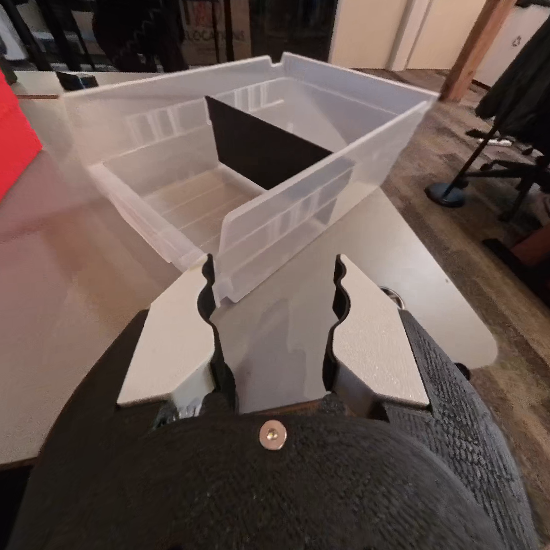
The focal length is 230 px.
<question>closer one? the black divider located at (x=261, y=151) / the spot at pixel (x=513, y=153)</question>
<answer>the black divider located at (x=261, y=151)</answer>
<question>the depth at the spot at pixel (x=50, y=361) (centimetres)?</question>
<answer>16.4 centimetres</answer>
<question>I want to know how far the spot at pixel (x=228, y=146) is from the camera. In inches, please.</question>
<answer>11.1 inches</answer>
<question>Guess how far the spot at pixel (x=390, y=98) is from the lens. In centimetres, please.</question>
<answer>24.8 centimetres</answer>
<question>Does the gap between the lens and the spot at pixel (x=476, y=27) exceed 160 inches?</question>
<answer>nope</answer>
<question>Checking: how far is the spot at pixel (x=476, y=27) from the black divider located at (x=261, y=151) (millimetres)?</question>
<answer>3616 millimetres</answer>
